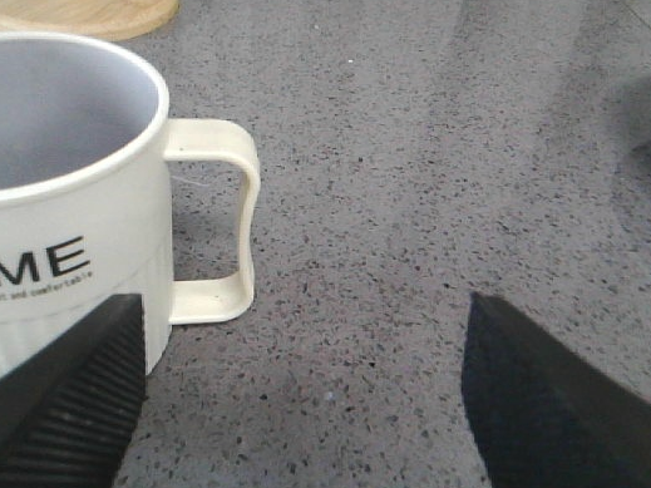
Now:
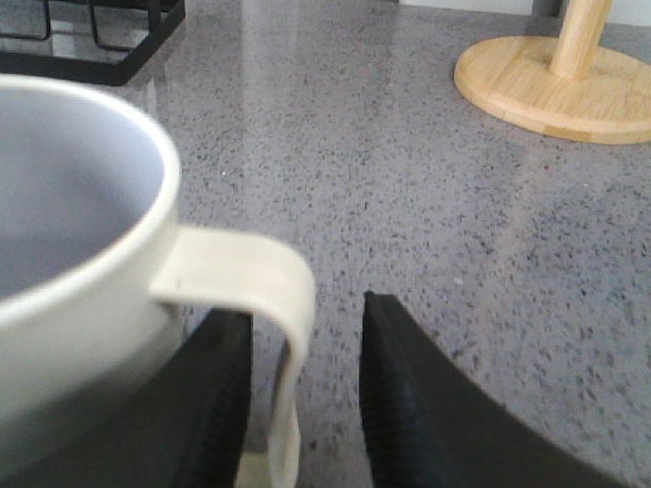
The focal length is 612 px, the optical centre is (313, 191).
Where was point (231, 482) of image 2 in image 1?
on the gripper
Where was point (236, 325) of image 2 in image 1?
on the gripper
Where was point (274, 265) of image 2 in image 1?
moved
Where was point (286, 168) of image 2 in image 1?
out of view
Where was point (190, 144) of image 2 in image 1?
out of view
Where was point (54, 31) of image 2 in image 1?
out of view
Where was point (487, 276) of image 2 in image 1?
out of view
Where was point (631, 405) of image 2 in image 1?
out of view
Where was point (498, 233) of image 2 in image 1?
out of view
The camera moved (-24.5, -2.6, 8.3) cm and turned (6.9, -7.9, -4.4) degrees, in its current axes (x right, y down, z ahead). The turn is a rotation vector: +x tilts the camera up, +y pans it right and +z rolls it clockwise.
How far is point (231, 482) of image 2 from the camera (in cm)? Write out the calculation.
In image 1: it moves with the camera, so can't triangulate
Estimated depth ≈ 9.5 cm
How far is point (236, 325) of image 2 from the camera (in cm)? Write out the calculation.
In image 1: it moves with the camera, so can't triangulate
Estimated depth ≈ 9.9 cm
